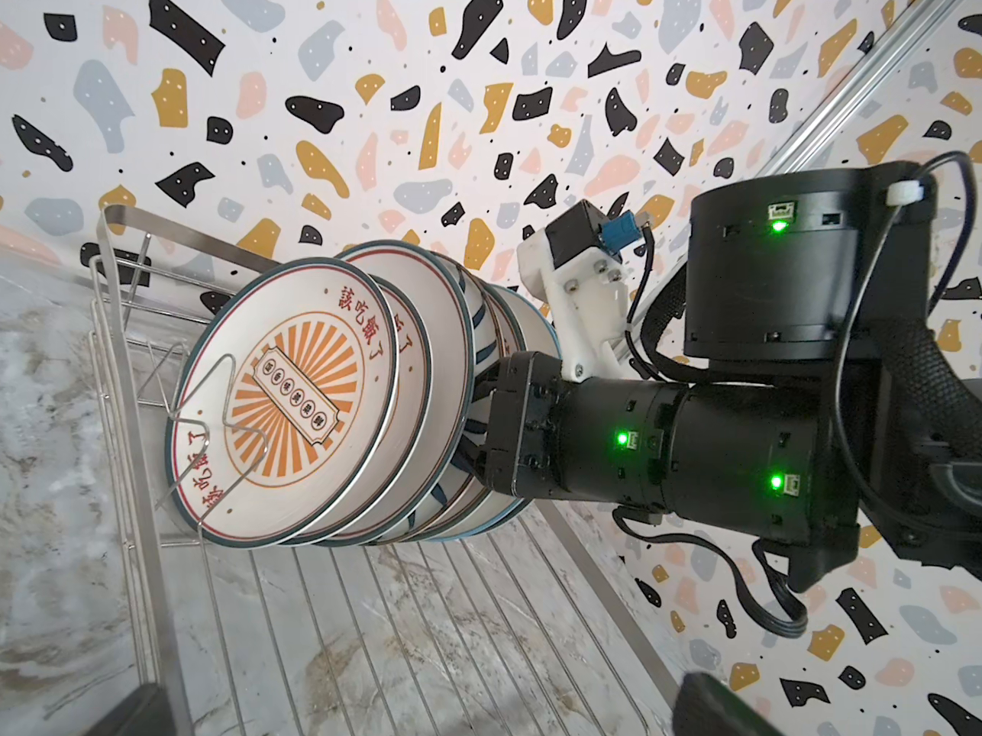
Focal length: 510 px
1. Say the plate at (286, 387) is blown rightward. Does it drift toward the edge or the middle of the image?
the middle
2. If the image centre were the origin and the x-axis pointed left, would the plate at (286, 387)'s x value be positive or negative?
positive
